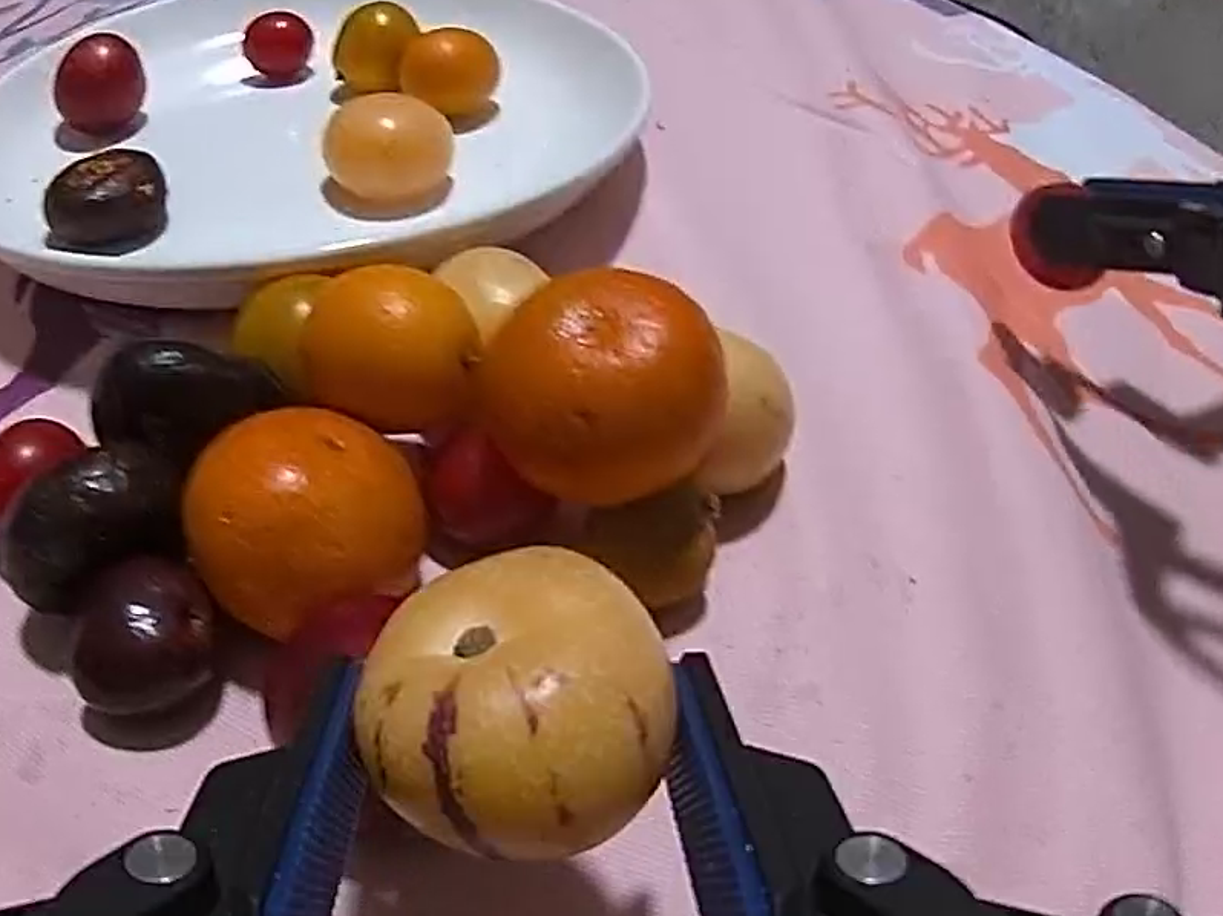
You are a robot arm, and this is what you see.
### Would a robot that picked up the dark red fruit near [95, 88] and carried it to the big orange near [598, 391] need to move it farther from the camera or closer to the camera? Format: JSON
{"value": "closer"}

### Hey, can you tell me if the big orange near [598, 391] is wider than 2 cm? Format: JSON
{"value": true}

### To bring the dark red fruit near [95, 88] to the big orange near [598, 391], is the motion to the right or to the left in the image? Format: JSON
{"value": "right"}

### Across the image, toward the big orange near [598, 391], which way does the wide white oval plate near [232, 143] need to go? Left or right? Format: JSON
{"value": "right"}

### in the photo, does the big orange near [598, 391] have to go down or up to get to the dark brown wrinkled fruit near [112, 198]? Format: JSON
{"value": "up"}

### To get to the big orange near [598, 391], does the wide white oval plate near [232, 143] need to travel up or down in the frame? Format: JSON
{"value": "down"}

